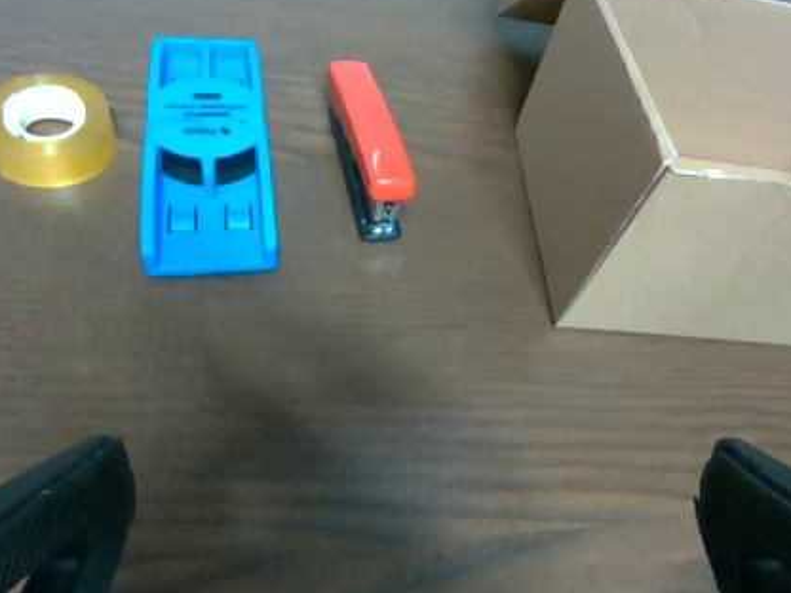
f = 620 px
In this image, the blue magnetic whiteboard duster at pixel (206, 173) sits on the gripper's left.
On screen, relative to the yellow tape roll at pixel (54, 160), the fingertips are lower.
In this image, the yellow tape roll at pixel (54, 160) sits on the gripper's left.
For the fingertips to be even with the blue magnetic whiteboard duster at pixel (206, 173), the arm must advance 18 centimetres.
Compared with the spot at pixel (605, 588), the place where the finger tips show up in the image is higher.
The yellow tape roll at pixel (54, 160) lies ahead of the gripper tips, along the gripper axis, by 18 centimetres.
